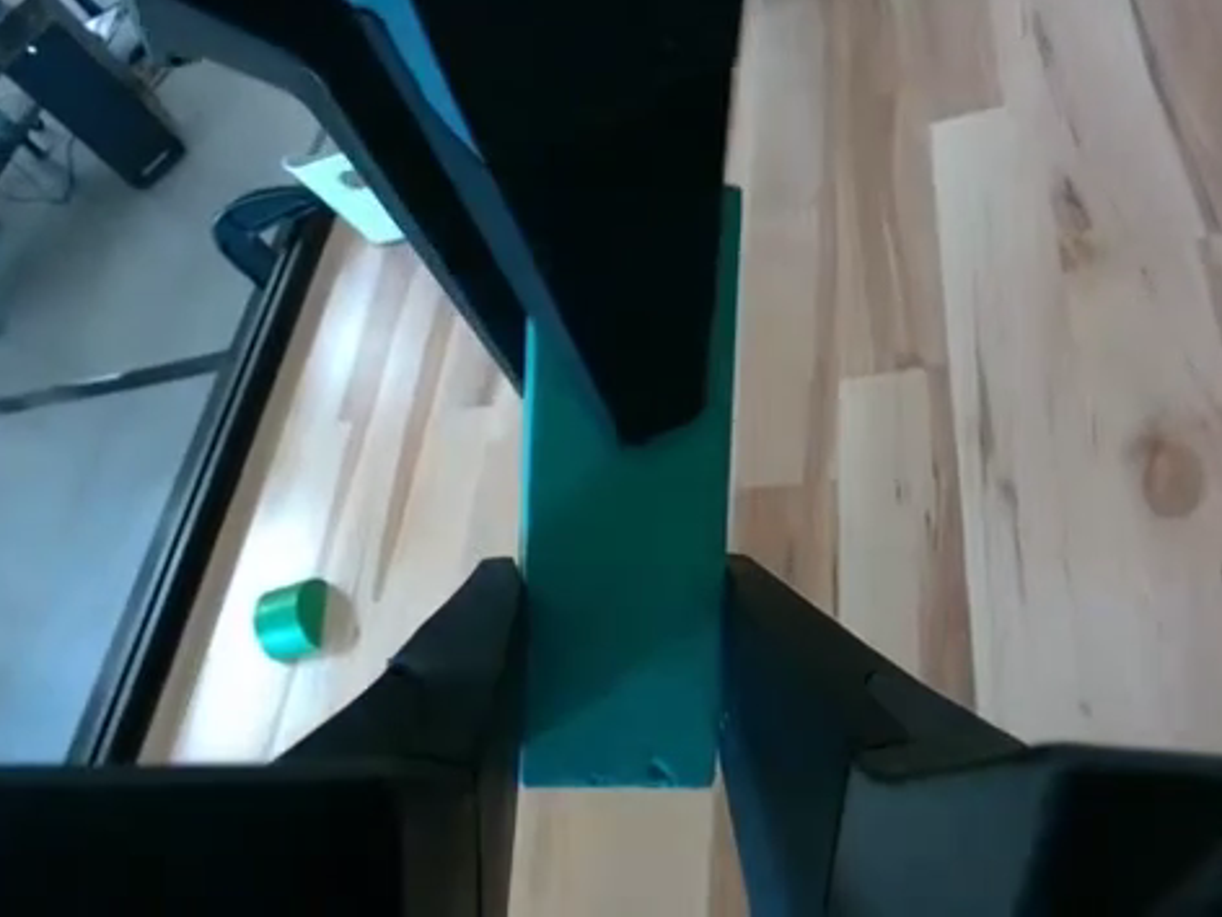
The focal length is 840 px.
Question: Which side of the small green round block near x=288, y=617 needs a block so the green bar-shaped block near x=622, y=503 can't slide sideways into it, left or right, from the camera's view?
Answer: right

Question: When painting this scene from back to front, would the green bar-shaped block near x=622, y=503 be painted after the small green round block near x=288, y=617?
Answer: yes

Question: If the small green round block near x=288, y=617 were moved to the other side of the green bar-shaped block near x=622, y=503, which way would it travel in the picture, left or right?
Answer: right

